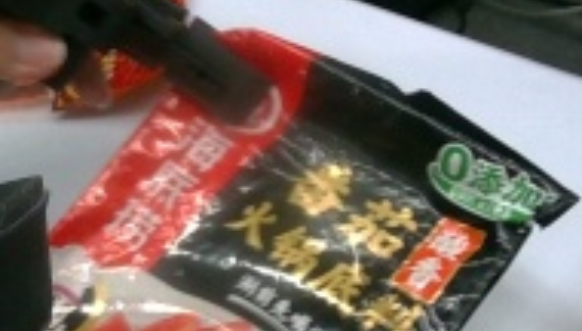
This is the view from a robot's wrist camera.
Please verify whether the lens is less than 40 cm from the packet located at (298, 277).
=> yes
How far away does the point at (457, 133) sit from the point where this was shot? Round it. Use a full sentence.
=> The estimated depth of the point at (457, 133) from the camera is 24 cm.
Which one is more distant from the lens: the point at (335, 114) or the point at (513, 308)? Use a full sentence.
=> Looking at the point at (335, 114) and the point at (513, 308), the one further back is the point at (513, 308).
